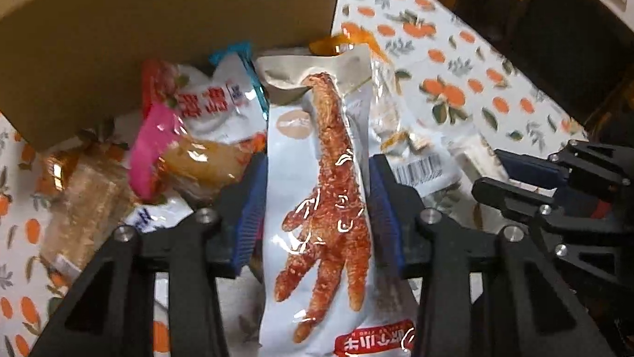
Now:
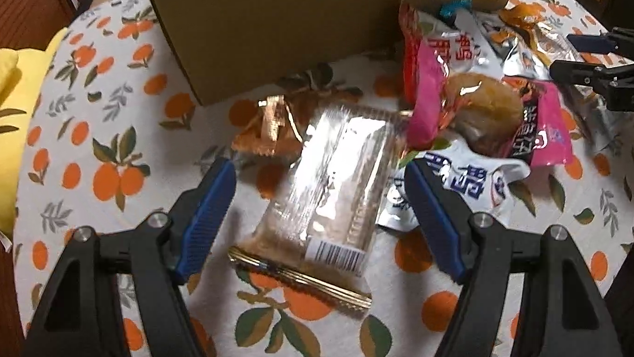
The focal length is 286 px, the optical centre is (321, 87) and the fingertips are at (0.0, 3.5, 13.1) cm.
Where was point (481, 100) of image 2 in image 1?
[181, 170]
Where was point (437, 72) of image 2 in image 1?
[155, 139]
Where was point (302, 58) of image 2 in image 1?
[99, 114]
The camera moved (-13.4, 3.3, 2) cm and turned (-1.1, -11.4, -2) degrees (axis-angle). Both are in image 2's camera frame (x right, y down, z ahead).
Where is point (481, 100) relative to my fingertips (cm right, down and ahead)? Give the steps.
Same point in image 1: (181, 170)
Lens distortion: too large to triangulate
Depth by eye ≈ 12.9 cm
Right of the camera ≈ 8.2 cm
Down from the camera ≈ 0.7 cm
Offset = (right, down, depth) − fingertips = (8.2, 0.7, 12.9) − (0.0, 3.5, 13.1) = (8.2, -2.8, -0.2) cm
Between the fingers? no
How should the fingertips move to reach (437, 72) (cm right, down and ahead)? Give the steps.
Same point in image 1: (155, 139)
Lens distortion: too large to triangulate
Depth by eye ≈ 14.6 cm
Right of the camera ≈ 6.3 cm
Down from the camera ≈ -0.8 cm
Offset = (right, down, depth) − fingertips = (6.3, -0.8, 14.6) − (0.0, 3.5, 13.1) = (6.3, -4.3, 1.5) cm
Between the fingers? no
